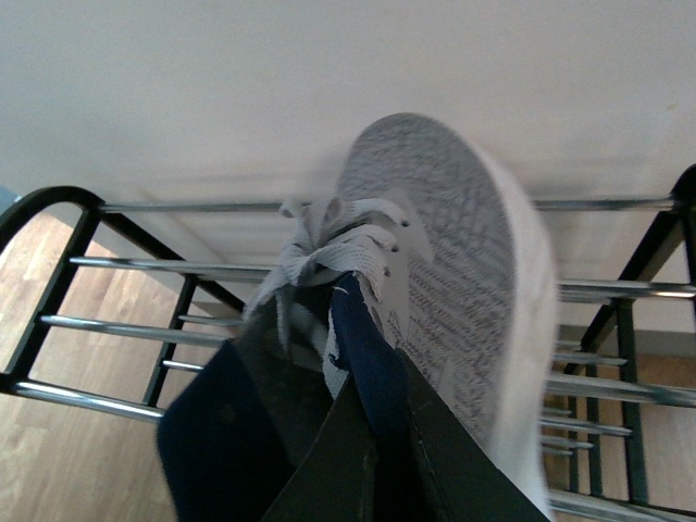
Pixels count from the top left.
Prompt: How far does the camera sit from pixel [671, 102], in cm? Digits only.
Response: 24.7

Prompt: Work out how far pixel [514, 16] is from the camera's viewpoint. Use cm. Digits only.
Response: 21.9

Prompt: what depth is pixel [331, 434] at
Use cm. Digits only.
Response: 6.9

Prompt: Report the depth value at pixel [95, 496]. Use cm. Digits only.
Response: 82.9

